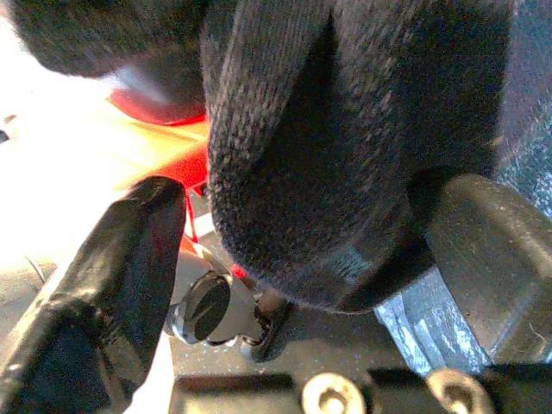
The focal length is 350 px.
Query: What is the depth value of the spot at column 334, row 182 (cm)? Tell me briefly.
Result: About 8.5 centimetres.
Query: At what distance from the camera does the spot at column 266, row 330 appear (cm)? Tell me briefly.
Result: Estimated at 65.2 centimetres.
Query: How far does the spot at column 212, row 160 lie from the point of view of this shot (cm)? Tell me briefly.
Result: Maybe 7.0 centimetres.
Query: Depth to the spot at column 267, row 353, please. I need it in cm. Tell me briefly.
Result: 67.8 centimetres, roughly.
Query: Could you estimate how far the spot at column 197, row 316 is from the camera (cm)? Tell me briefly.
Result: Looks like 36.7 centimetres.
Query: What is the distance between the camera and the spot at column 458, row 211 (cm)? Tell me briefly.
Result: Close to 7.9 centimetres.
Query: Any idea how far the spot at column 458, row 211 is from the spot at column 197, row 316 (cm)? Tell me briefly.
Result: Close to 33.6 centimetres.
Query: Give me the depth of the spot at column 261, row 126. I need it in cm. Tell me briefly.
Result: 7.0 centimetres from the camera.
